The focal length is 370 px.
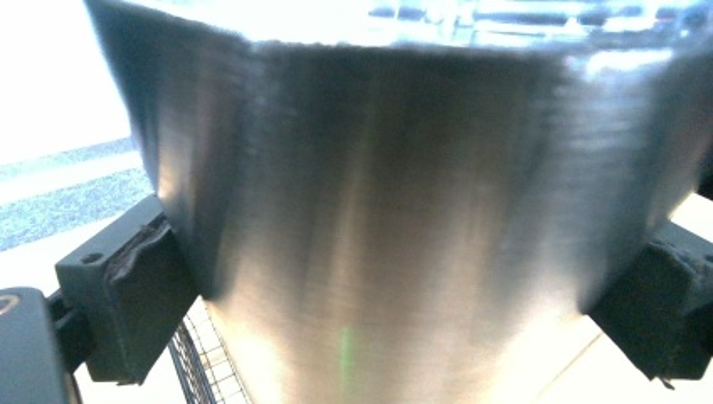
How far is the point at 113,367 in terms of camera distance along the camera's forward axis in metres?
0.068

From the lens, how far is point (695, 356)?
0.210 ft

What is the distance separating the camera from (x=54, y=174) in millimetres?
1508

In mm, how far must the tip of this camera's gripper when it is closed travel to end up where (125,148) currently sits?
1847

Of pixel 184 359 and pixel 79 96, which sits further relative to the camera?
pixel 79 96

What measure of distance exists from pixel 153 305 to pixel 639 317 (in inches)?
3.64

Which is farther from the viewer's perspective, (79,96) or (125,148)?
(125,148)

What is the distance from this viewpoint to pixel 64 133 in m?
1.415

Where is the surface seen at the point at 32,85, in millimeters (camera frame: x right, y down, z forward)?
(-1093, -396, 1223)

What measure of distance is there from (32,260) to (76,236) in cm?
3.7

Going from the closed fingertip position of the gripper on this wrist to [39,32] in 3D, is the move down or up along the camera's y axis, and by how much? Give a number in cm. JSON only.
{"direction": "up", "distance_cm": 52.9}

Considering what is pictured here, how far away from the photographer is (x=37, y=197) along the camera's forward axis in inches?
54.57

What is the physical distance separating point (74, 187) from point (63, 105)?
0.324 metres

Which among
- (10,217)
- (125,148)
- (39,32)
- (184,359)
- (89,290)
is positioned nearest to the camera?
(89,290)

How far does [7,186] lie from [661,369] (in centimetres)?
197.2

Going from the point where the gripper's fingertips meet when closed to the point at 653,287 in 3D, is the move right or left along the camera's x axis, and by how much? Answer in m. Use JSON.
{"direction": "right", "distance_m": 0.043}

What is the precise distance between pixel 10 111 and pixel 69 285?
66.12 inches

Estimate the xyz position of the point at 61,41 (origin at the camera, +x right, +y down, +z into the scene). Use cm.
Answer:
(-96.2, -52.5, 118.0)

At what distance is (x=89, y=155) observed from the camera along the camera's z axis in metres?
1.554

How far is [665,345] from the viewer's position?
0.064 meters

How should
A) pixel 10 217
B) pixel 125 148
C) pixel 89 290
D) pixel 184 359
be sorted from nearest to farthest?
pixel 89 290 < pixel 184 359 < pixel 10 217 < pixel 125 148

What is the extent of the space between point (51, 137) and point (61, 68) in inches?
12.30

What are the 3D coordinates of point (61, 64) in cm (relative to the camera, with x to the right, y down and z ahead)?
(-100.2, -46.6, 122.8)

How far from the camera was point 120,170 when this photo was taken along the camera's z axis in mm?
1549

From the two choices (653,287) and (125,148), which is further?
(125,148)

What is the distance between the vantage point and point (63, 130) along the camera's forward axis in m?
1.404

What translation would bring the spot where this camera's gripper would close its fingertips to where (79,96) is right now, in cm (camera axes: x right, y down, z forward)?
(-103.5, -39.3, 122.9)
